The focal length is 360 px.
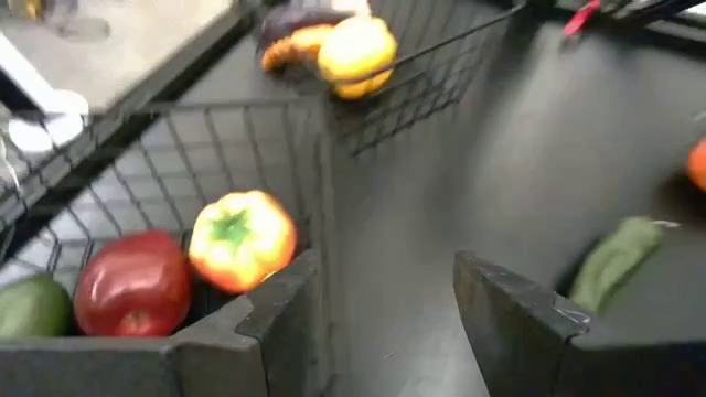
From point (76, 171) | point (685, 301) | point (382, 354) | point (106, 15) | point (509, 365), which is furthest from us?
point (106, 15)

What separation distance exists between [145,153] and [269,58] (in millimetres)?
196

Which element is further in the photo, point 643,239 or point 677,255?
point 677,255

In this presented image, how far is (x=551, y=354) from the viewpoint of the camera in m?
0.06

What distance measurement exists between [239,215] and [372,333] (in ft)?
0.47

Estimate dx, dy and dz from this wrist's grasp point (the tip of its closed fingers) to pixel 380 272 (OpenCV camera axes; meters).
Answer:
(0.011, 0.044, 0.211)

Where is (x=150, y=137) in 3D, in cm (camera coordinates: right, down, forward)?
(-23.1, -7.3, 39.8)

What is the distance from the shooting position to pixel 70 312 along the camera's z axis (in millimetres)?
278

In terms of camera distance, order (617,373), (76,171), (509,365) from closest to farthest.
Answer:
(617,373), (509,365), (76,171)

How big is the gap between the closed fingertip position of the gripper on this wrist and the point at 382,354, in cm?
20.4

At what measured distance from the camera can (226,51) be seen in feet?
1.58

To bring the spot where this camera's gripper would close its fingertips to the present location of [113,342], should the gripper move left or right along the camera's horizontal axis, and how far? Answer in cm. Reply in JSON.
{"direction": "left", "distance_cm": 3.5}

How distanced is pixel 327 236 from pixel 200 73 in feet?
0.93

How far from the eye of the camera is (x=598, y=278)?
288 mm

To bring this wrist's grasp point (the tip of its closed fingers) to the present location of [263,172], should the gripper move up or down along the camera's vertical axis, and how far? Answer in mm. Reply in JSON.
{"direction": "up", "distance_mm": 50}

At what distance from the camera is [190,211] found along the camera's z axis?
1.149 ft

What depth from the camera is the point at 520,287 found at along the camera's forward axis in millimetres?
78

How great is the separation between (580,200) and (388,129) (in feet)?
0.70

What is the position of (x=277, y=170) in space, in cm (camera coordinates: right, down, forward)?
(-8.3, -3.4, 37.8)

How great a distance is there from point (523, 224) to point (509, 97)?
0.18 meters

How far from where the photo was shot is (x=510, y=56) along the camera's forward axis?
48.5cm

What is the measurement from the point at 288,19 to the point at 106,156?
267mm

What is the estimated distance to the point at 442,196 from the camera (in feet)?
1.20

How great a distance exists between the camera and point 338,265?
1.064ft

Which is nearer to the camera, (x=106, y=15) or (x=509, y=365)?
(x=509, y=365)

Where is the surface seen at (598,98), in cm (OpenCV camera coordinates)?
(30.4, -13.0, 44.4)

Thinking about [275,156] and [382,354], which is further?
[275,156]
